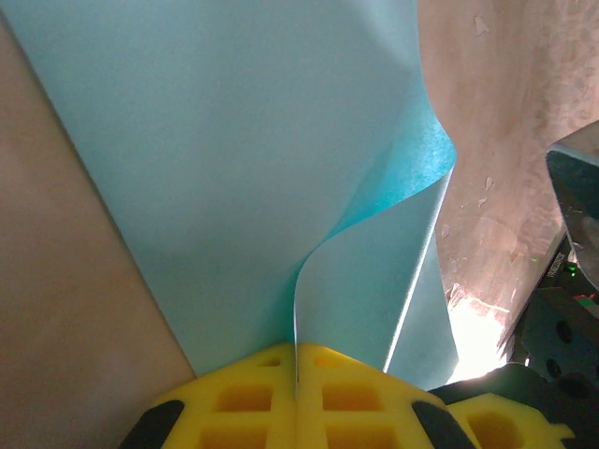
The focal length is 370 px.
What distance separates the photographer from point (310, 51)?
0.260 ft

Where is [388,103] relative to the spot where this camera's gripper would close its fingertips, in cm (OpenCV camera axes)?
(2.6, -6.9, 1.0)

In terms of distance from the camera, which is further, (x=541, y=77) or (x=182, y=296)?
(x=541, y=77)

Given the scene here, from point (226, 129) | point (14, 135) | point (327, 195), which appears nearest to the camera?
point (14, 135)

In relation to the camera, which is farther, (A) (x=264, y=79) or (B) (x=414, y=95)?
(B) (x=414, y=95)

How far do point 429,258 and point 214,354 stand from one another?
9.7 centimetres

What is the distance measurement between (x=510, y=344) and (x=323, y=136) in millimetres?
294

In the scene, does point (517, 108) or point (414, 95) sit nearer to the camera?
point (414, 95)

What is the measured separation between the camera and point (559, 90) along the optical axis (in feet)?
0.784

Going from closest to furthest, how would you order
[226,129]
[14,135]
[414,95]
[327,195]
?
[14,135] → [226,129] → [327,195] → [414,95]

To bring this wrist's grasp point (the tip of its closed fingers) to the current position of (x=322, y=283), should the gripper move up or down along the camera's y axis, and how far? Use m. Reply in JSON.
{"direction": "up", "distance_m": 0.020}

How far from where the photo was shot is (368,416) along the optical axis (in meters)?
0.060

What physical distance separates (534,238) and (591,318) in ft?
0.661

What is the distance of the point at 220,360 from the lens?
7.9 centimetres

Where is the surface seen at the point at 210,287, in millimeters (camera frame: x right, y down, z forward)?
(-17, 12, 73)

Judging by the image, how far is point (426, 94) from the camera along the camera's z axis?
0.118 metres

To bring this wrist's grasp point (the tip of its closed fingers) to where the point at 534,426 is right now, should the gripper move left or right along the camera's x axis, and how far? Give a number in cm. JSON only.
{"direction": "right", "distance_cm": 5.4}

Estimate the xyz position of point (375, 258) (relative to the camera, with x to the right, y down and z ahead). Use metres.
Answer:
(0.025, 0.009, 0.111)

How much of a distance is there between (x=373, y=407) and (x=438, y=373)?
0.129 meters

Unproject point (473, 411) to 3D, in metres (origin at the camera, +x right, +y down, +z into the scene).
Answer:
(0.044, 0.045, 0.089)

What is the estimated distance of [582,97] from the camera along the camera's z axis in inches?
11.84

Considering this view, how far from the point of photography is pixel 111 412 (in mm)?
64

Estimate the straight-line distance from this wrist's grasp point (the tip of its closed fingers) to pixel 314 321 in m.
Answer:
0.011

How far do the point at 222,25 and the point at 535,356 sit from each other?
0.442 feet

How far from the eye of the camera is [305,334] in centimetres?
9.5

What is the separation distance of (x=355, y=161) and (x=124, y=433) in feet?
0.257

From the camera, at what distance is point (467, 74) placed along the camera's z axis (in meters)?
0.137
